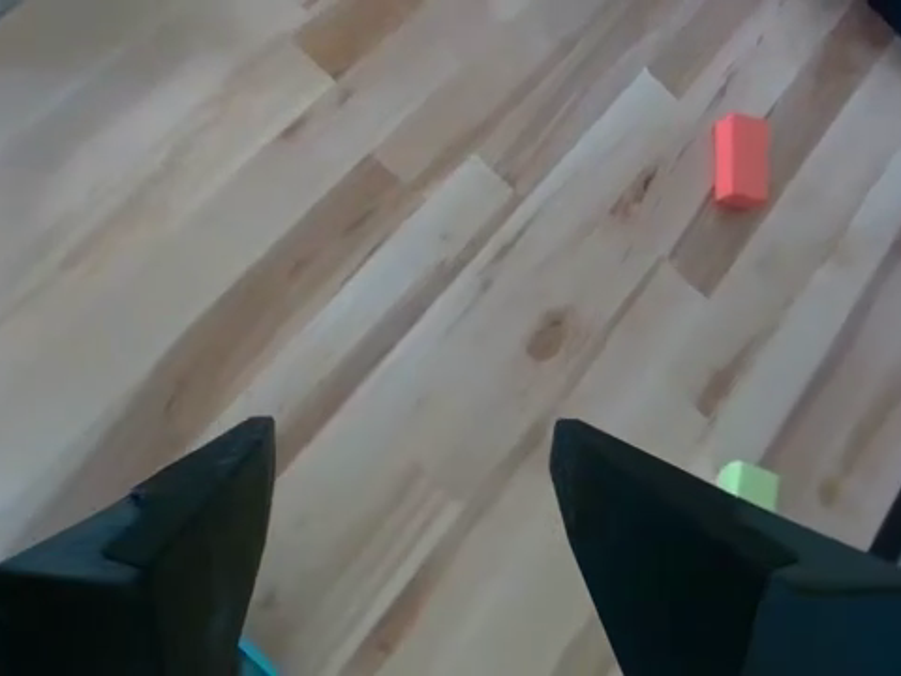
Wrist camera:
- If I add a logo on one half, which half keeps it off the orange block at (x=738, y=132), right or left?
- left
- From the wrist camera's view, if the gripper slides left, is it moving toward or away from the yellow-green block at (x=744, y=477)?
- away from
- Treated as a south-up map, would the yellow-green block at (x=744, y=477) lie to the south of the orange block at (x=738, y=132)?
- no
